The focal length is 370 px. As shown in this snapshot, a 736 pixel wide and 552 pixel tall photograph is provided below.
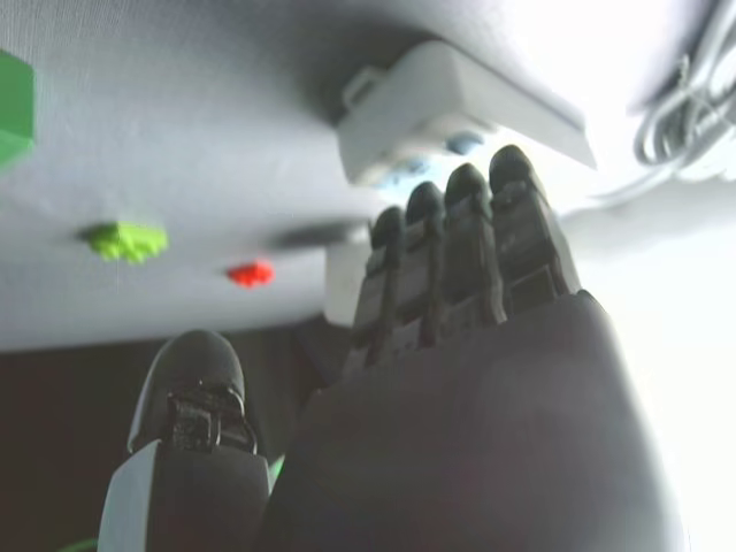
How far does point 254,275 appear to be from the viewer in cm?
34.9

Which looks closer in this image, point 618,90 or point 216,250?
point 618,90

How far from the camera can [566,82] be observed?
0.610 ft

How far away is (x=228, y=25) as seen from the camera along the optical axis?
0.380 feet

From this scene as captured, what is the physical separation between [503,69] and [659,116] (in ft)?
0.43

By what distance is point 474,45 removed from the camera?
148 mm

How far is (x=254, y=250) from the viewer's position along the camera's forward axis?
31.2 centimetres

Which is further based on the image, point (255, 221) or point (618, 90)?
point (255, 221)

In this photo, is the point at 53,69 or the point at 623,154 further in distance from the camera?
the point at 623,154

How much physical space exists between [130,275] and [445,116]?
11.39 inches

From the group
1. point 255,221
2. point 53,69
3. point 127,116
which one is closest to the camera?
point 53,69

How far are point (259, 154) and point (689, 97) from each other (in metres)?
0.24

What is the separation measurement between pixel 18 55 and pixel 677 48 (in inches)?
10.48

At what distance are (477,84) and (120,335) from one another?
1.794 ft

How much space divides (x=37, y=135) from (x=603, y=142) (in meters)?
0.31

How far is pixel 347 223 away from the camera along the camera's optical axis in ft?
1.00

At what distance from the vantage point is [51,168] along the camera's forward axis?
158 millimetres

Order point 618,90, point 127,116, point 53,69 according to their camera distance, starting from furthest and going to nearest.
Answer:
1. point 618,90
2. point 127,116
3. point 53,69

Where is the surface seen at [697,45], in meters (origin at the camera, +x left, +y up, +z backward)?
(-0.152, 0.119, -0.179)

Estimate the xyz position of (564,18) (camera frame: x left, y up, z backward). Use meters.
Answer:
(-0.069, 0.106, -0.145)

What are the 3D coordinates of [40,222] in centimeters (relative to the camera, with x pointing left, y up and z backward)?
(18.8, 3.5, -19.7)

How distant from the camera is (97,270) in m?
0.28

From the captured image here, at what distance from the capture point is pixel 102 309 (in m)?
0.37
